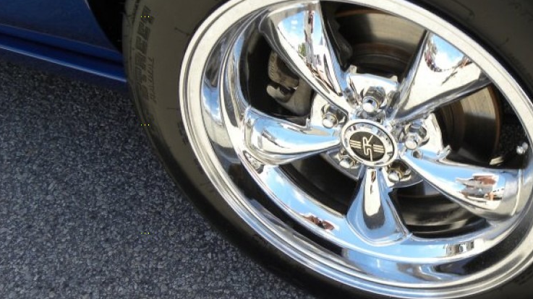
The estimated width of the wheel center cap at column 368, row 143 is 6.6 centimeters.
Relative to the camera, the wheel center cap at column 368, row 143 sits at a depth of 128.4 centimeters.
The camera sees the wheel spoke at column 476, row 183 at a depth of 128.8 centimeters.
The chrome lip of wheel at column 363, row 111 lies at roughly 126.5 centimeters from the camera.
